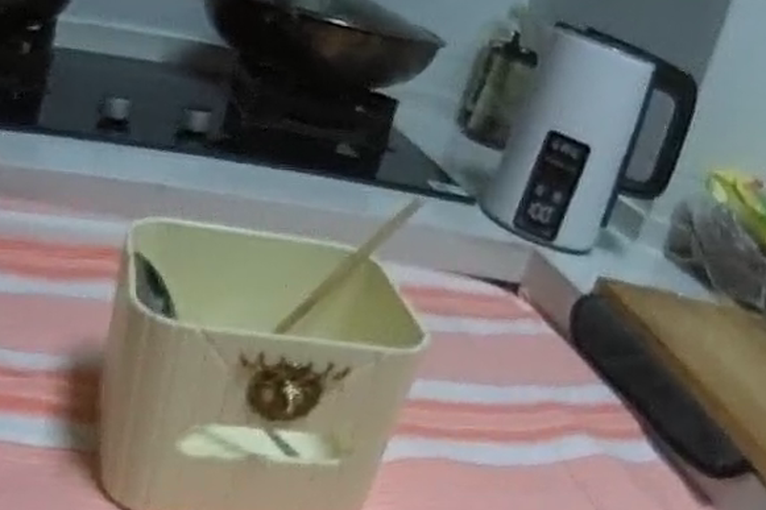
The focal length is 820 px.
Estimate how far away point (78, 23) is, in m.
1.139
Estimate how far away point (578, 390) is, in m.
0.707
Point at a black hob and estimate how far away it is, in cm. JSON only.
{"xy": [253, 120], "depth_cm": 97.0}
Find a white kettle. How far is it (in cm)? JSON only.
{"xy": [605, 115], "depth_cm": 80.8}
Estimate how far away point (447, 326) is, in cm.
75.9
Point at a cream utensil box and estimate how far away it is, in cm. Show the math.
Location: (224, 418)
Endpoints: (104, 359), (402, 401)
Size in the image = √((402 - 104)² + (401 - 359)²) = 301 px
Real size ≈ 16.0 cm
Depth = focal length × real size / size in the image = 820 × 16.0 / 301 = 43.6 cm
